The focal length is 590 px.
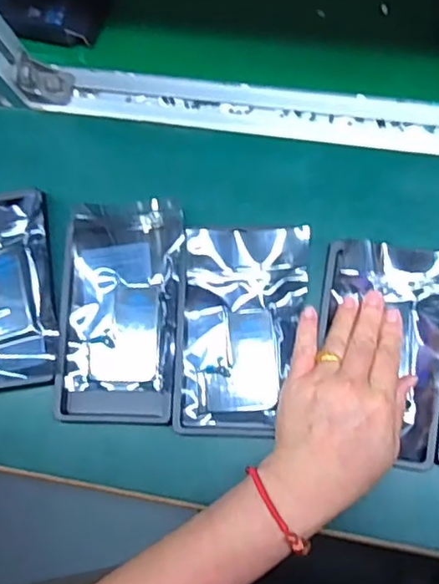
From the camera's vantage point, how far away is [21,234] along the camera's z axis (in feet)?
1.617

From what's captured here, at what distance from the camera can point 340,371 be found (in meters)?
0.398

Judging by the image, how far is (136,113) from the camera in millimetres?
513

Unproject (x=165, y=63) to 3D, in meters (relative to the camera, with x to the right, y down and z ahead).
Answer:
(-0.048, -0.205, 0.548)

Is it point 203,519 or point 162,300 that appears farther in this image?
point 162,300

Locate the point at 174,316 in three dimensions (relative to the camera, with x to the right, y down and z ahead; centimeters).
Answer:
(-3.4, 1.9, 45.3)

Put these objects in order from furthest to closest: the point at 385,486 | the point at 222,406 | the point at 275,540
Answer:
1. the point at 222,406
2. the point at 385,486
3. the point at 275,540

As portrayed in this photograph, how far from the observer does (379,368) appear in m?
0.398

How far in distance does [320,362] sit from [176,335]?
0.373ft

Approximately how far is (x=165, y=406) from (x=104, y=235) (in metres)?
0.145

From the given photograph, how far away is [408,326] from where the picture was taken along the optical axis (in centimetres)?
43.3

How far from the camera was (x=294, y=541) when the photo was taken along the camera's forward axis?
1.178 ft

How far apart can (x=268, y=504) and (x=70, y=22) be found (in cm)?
42.4

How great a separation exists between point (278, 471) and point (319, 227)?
187 mm

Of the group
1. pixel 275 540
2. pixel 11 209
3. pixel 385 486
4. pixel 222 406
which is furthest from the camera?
pixel 11 209

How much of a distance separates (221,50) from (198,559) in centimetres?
42.3

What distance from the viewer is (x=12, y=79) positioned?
1.622 ft

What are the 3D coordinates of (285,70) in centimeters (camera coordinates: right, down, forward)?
(5.9, -19.5, 53.3)

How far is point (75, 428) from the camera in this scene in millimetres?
455

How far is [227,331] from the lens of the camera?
0.455 meters

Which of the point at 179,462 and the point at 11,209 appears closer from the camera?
the point at 179,462

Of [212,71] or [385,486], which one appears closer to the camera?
[385,486]

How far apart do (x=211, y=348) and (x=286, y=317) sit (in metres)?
0.062
